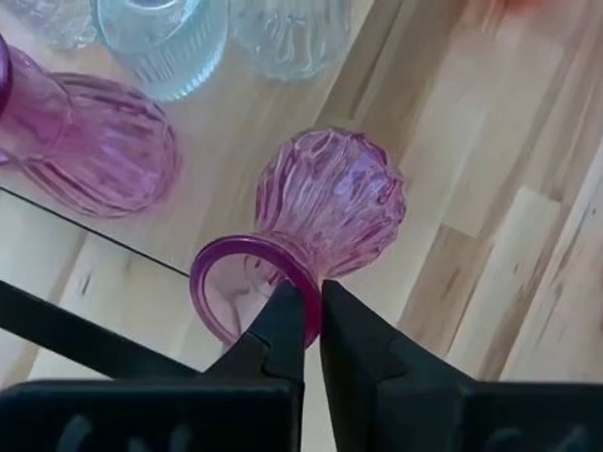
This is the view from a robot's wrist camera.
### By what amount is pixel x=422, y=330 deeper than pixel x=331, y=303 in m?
0.207 m

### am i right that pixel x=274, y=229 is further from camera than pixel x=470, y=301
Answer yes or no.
No

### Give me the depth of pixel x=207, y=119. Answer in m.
0.231 m

